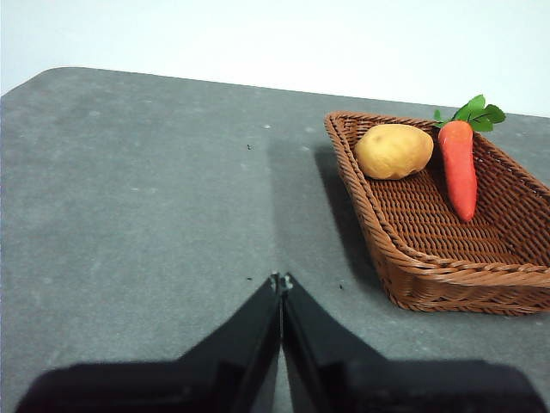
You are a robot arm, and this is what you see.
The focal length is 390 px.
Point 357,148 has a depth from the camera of 437 millimetres.
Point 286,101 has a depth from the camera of 692 millimetres.
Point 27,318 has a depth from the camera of 249 millimetres.
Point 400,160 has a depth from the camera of 422 millimetres.
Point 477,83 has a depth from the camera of 780 millimetres.
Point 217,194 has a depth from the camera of 404 millimetres.
